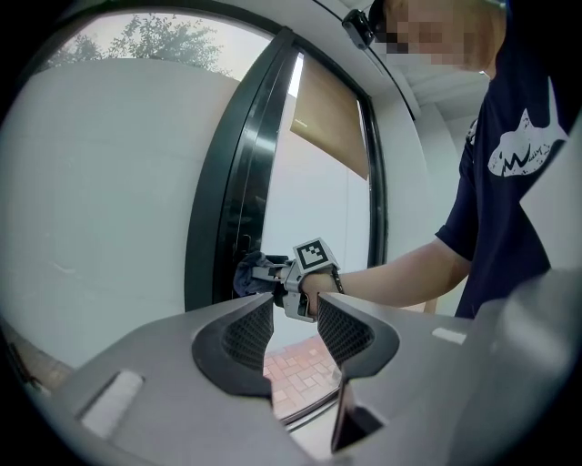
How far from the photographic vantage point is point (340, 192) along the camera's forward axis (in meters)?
0.621

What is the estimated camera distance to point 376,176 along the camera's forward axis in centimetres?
86.0

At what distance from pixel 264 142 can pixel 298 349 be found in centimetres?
188.4

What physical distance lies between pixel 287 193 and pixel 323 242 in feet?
0.791

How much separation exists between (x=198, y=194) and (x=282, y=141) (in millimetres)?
350

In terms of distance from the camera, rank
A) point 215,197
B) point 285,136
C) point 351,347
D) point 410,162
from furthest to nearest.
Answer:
point 410,162 > point 285,136 > point 215,197 > point 351,347

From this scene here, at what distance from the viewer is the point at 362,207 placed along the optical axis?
739 millimetres

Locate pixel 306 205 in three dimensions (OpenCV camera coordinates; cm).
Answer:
(5.3, -9.9, 50.2)

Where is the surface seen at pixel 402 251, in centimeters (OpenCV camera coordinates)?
(69.9, 12.6, 73.4)

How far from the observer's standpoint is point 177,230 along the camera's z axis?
252 mm

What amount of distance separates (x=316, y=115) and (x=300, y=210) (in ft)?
1.560

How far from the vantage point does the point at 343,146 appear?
0.626 meters

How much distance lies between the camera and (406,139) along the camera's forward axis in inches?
29.18

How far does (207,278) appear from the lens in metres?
0.267

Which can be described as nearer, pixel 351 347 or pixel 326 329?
pixel 351 347

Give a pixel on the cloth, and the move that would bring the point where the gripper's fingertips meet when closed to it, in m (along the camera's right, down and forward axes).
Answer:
[247, 272], offset (-0.115, 0.044, 0.203)

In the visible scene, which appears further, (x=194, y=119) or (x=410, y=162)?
(x=410, y=162)

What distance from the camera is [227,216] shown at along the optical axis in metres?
0.304
